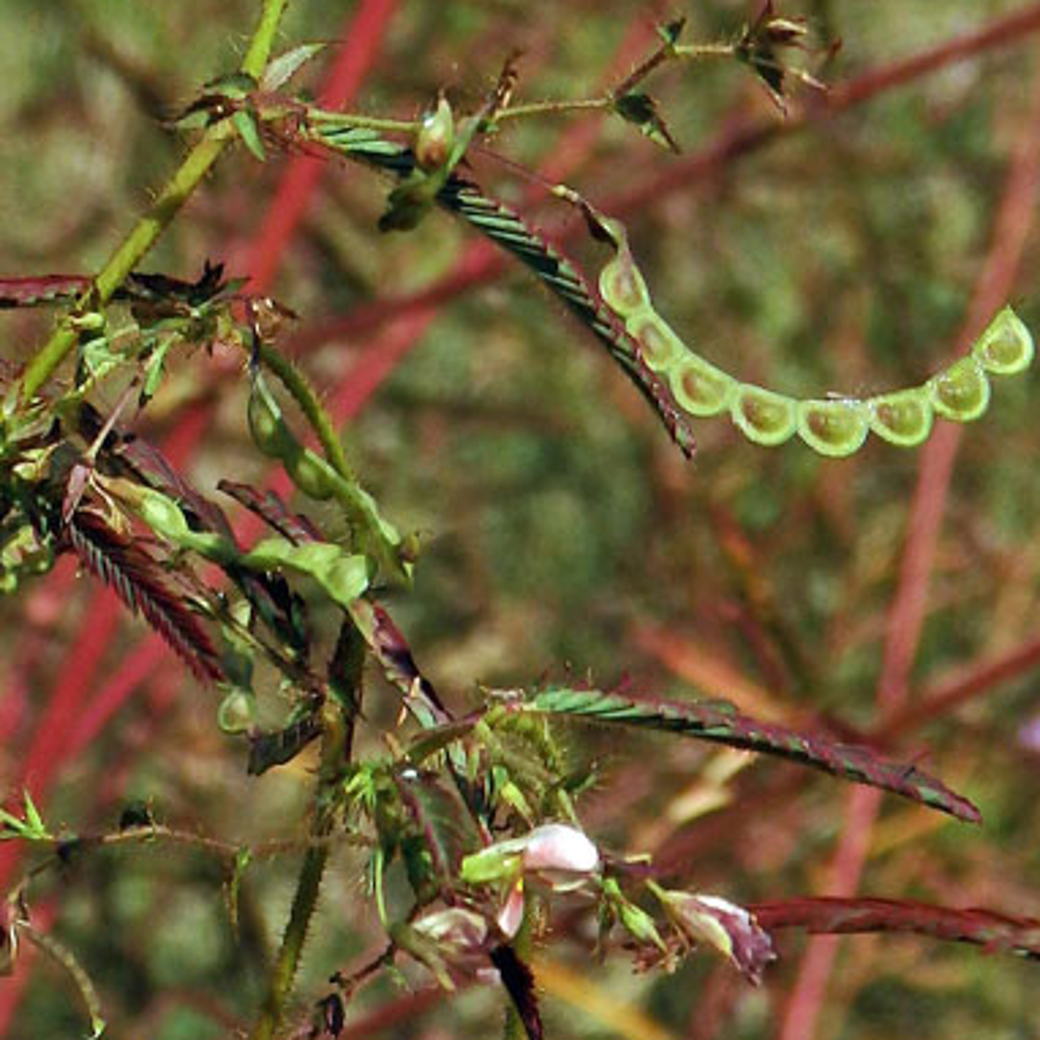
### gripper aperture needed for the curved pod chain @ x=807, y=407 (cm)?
About 0.4 cm

